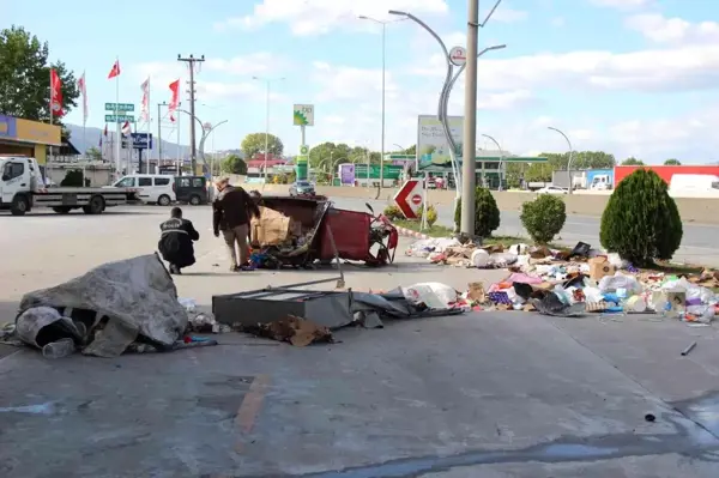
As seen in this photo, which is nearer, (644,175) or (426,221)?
(644,175)

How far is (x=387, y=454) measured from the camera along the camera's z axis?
482 cm

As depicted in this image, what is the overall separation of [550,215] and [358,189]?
197ft

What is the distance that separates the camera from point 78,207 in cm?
3656

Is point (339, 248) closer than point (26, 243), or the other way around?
point (339, 248)

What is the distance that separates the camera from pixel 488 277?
1406cm

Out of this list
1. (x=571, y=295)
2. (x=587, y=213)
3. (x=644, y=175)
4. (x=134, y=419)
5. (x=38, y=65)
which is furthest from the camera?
(x=38, y=65)

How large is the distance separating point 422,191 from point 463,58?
4254 millimetres

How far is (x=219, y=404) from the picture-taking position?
584 centimetres

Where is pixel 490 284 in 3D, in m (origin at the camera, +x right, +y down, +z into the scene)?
(2.17, 0.75, 12.96)

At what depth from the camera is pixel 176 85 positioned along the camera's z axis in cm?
6309

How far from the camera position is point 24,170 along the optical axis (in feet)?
112

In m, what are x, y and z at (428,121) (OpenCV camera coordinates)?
(3.36, -5.72, 38.19)

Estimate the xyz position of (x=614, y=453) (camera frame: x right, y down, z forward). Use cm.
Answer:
(159, 134, 489)

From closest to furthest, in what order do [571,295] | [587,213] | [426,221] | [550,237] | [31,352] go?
[31,352] < [571,295] < [550,237] < [426,221] < [587,213]

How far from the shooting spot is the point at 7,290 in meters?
11.5

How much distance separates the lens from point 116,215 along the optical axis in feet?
120

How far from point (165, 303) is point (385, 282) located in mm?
5744

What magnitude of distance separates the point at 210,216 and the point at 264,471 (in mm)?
33782

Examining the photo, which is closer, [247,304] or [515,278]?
[247,304]

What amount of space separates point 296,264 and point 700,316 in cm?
752

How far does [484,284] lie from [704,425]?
741 cm

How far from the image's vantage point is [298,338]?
26.2 ft
